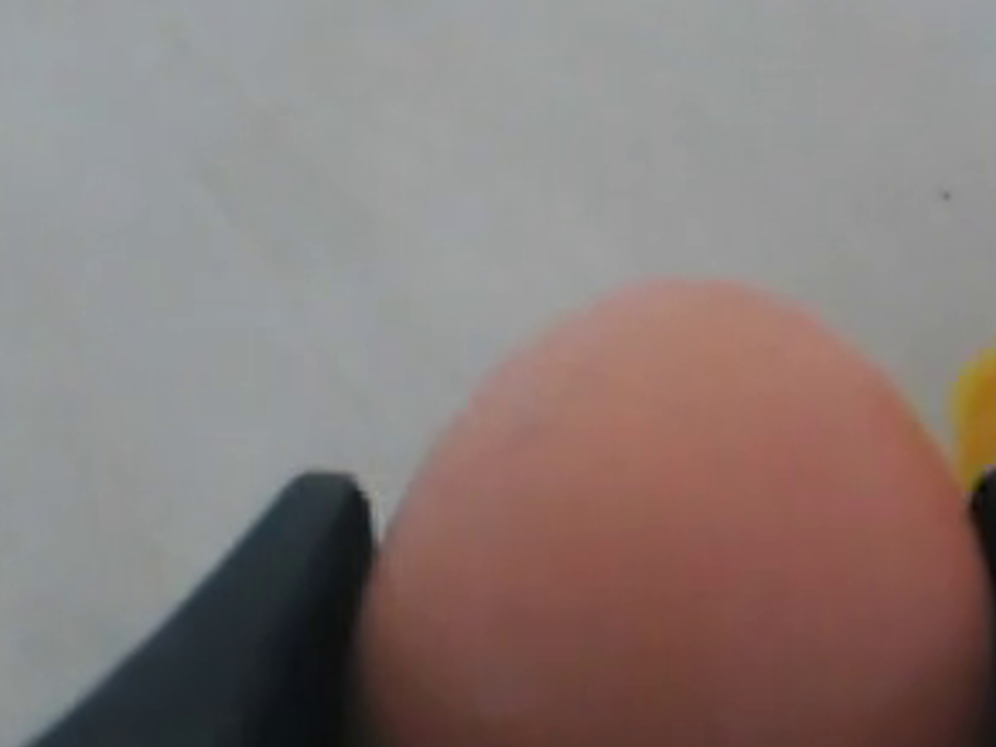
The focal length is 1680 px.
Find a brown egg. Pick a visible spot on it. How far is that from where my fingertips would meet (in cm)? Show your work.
Where the fingertips would meet: pixel (673, 595), depth ≈ 12.0 cm
Brown egg: pixel (673, 663), depth ≈ 8.7 cm
Forward = object depth − fingertip depth = 8.7 − 12.0 = -3.3 cm
Right of the fingertips ≈ 0.0 cm
Down from the fingertips ≈ -0.5 cm
Total distance = √(forward² + right² + down²) = √((-3.3)² + 0.0² + (-0.5)²) = 3.3 cm
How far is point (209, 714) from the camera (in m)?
0.086
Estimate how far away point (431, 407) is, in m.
0.207
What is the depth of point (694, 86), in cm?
23.2
